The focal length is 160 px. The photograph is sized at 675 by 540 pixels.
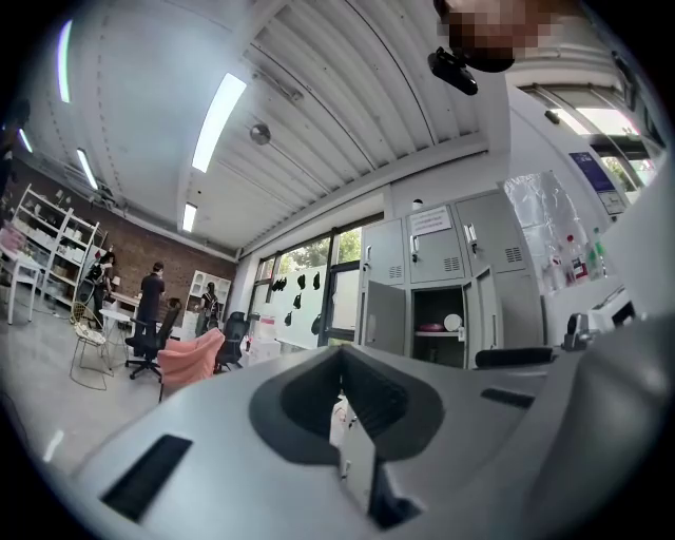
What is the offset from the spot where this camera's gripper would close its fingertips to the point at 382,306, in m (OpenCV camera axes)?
(0.182, 0.111, 0.564)

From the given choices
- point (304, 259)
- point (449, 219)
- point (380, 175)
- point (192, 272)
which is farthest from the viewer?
point (192, 272)

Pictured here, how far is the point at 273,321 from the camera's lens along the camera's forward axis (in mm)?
1881

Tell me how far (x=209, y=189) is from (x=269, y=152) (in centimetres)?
141.5

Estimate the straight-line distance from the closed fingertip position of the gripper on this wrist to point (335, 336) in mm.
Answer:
1878

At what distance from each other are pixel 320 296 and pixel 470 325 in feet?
6.277

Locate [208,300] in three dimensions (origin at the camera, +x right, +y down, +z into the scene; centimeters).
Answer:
(-289.1, 68.8, 290.5)

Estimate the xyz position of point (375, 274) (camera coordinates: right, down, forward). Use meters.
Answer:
(0.219, 0.034, 0.925)

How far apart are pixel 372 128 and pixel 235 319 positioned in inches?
126.52

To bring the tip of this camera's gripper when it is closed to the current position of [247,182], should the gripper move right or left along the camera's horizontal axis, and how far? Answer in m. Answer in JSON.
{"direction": "left", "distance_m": 1.352}

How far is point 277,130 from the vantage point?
1290 mm

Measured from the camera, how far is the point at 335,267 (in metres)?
2.155

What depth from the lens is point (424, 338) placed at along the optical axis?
843 millimetres

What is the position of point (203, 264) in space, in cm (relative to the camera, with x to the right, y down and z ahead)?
(-364.0, -13.0, 349.5)

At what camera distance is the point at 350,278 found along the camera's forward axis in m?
2.013

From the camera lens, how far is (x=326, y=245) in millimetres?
2557

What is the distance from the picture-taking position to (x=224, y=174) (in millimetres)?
1795

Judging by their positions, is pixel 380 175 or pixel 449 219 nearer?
pixel 449 219

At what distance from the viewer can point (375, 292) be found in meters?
0.671

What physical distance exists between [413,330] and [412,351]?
0.103m

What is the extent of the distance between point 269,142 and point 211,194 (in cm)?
159.2

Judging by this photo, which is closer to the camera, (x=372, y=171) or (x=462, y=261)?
(x=462, y=261)

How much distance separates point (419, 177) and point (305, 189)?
4.956 ft

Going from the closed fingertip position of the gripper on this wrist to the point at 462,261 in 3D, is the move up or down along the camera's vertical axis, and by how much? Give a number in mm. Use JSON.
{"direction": "up", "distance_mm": 91}

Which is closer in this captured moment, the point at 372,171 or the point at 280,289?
the point at 372,171

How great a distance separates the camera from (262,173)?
72.48 inches

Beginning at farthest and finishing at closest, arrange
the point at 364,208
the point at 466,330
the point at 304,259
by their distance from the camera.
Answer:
the point at 304,259 → the point at 364,208 → the point at 466,330
